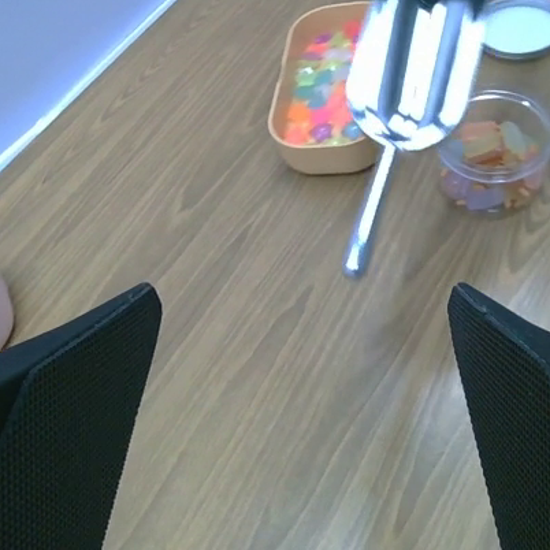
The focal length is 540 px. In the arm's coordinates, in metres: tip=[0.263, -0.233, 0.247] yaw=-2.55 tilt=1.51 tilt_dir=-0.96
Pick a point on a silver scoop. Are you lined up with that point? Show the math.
Silver scoop: pixel (419, 54)
Where the gripper would land, going straight down: (398, 472)
Offset right in the image ≈ 0.046 m
Offset up in the image ≈ 0.162 m
Image right, in the arm's axes = (cos(yaw), sin(yaw)) = (cos(-2.55), sin(-2.55)) = (-0.830, -0.558)
Image up, in the arm's axes = (-sin(yaw), cos(yaw)) = (0.558, -0.830)
Move = offset right · image right + offset up · image up = 0.046 · (-0.830, -0.558) + 0.162 · (0.558, -0.830) = (0.052, -0.160) m
Target = tip + move = (0.263, -0.233) + (0.052, -0.160) = (0.315, -0.393) m
Distance to move = √(0.052² + (-0.160)²) = 0.168 m
Lined up (within 0.02 m)? 0.168 ≥ 0.02, so no
